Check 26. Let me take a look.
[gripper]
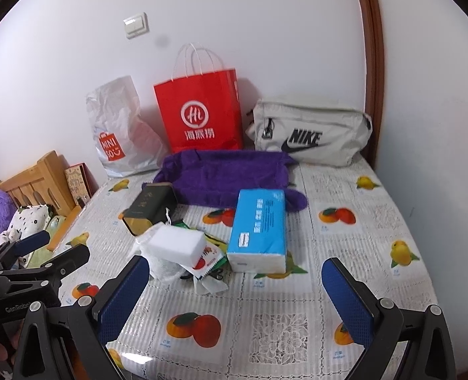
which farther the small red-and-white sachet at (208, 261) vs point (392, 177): Point (392, 177).
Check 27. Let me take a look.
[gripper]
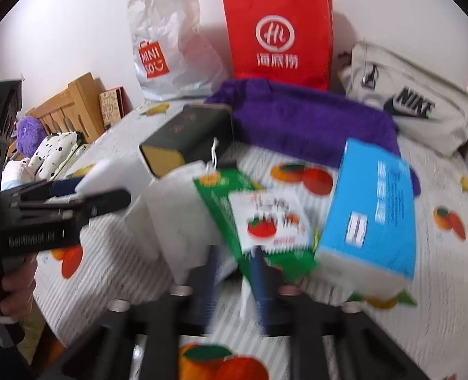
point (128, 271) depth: 0.185 m.
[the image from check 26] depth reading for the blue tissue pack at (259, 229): 0.316 m.
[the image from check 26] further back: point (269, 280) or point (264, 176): Point (264, 176).
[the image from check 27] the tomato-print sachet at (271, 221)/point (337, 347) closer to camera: Point (337, 347).
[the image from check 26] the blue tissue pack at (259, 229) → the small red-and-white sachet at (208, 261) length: 0.094 m.
